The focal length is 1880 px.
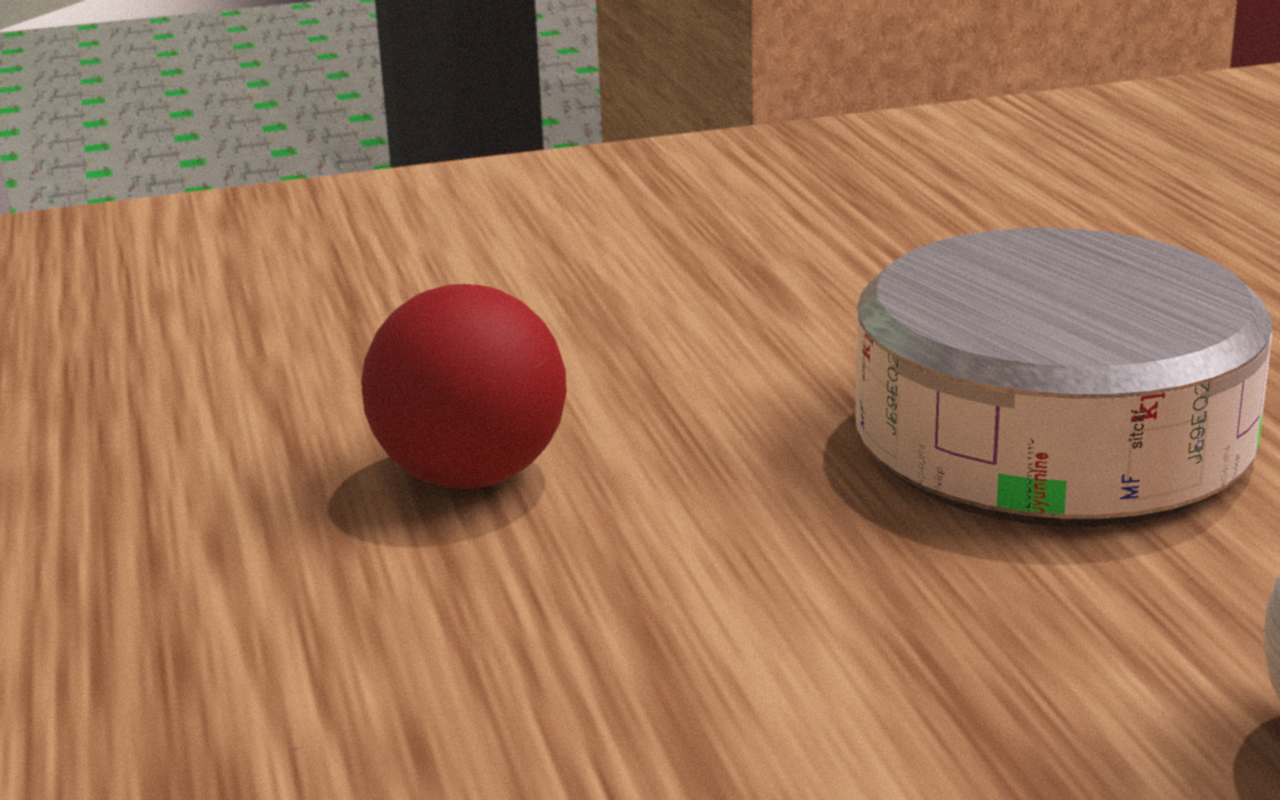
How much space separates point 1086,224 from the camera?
20.85 inches

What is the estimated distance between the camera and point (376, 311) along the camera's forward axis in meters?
0.49

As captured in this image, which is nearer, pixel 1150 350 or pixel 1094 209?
pixel 1150 350

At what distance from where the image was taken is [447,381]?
14.64 inches

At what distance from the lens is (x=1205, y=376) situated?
1.187ft

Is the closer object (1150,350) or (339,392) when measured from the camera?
(1150,350)

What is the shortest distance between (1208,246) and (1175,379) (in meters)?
0.17

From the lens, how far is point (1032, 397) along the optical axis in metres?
0.36

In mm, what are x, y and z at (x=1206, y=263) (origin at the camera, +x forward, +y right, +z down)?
(405, 122, -29)

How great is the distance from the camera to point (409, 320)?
1.245 ft

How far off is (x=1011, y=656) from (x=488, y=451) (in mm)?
112

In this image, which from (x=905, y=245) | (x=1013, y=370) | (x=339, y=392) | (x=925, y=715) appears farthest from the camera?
(x=905, y=245)

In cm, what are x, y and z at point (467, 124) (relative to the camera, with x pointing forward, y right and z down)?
(307.2, -28.2, -45.1)

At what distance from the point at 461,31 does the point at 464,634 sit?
2.75m

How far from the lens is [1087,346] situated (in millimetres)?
367

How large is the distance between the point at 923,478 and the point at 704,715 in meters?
0.09

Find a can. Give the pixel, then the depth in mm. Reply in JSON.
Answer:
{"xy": [1061, 375], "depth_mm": 359}

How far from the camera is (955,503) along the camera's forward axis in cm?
37.9
